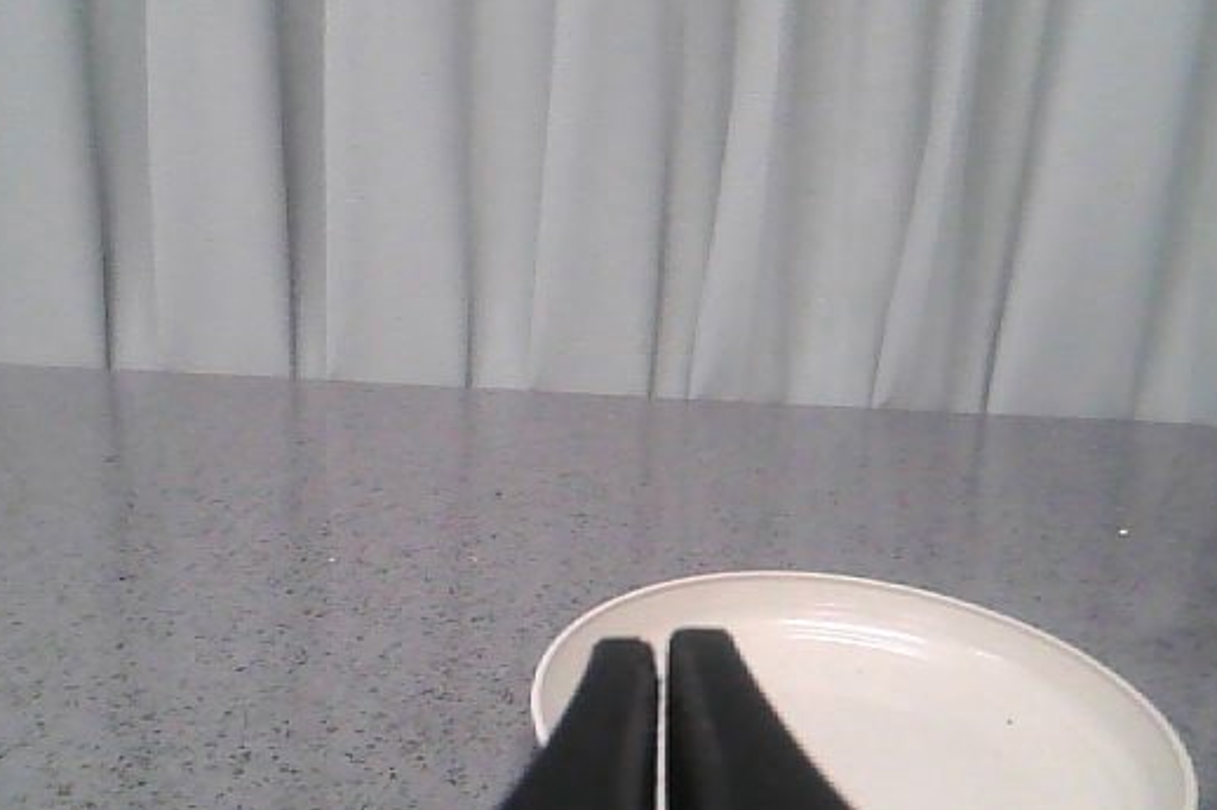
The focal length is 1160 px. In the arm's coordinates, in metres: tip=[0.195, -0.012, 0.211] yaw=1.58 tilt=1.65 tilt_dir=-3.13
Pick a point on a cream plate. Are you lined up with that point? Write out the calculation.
Cream plate: pixel (943, 726)
Going straight down, the gripper lands: below the picture
Offset right in the picture ~ 0.108 m
Offset up in the picture ~ 0.232 m
Picture right, in the arm's axes = (cos(yaw), sin(yaw)) = (cos(1.58), sin(1.58)) = (-0.009, 1.000)
Picture up, in the arm's axes = (-sin(yaw), cos(yaw)) = (-1.000, -0.009)
Move = offset right * picture right + offset up * picture up = 0.108 * (-0.009, 1.000) + 0.232 * (-1.000, -0.009) = (-0.233, 0.106) m
Goal = tip + move = (0.195, -0.012) + (-0.233, 0.106) = (-0.038, 0.094) m
Distance to move = sqrt((-0.233)**2 + 0.106**2) = 0.256 m
Lined up (within 0.02 m)? 0.256 >= 0.02, so no
